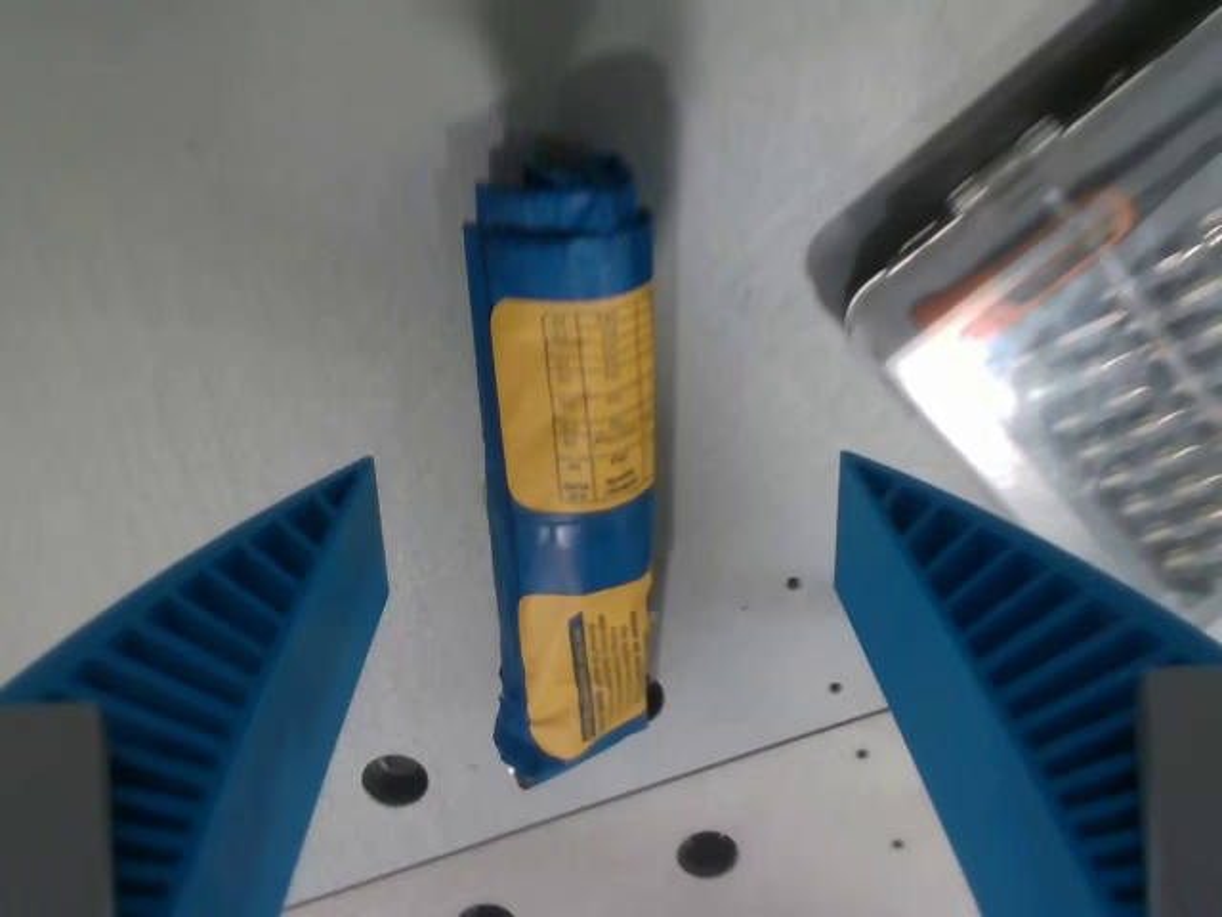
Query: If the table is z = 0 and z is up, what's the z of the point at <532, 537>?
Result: 2.6 cm.
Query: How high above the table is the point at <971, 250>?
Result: 1.7 cm.
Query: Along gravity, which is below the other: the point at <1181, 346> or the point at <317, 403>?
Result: The point at <317, 403>.
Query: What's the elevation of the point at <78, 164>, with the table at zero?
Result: 0.0 cm.
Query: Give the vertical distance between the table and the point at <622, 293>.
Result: 2.9 cm.
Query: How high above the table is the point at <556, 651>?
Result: 2.8 cm.
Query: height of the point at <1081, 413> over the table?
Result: 2.2 cm.
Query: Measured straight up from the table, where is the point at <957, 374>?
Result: 2.2 cm.
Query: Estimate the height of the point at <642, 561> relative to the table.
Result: 2.3 cm.
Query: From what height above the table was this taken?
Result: 25.1 cm.
